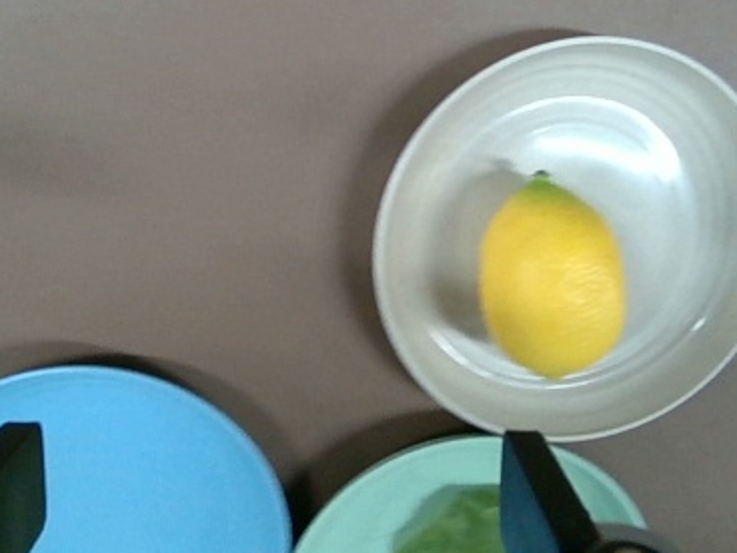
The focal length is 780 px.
Q1. how wide the lemon is?
A1. About 7.5 cm

Q2. The blue plate at <163, 545> — depth?
A2. About 39.3 cm

Q3. Please determine how far apart the blue plate at <163, 545> and the lemon at <549, 289> are.
A3. About 23.6 cm

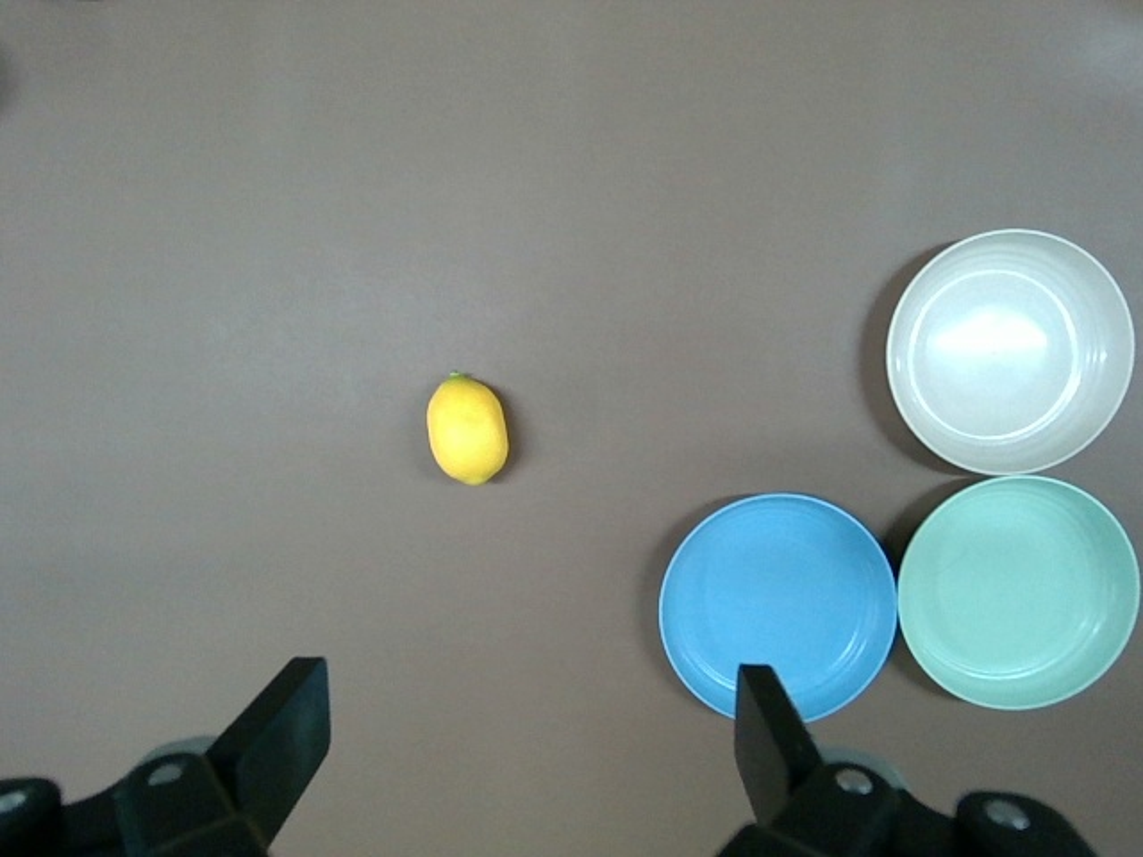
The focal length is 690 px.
Q4. The blue plate at <779, 581> — depth?
A4. About 58.7 cm

Q5. Please determine how far apart the blue plate at <779, 581> and the lemon at <467, 415> are.
A5. About 29.7 cm

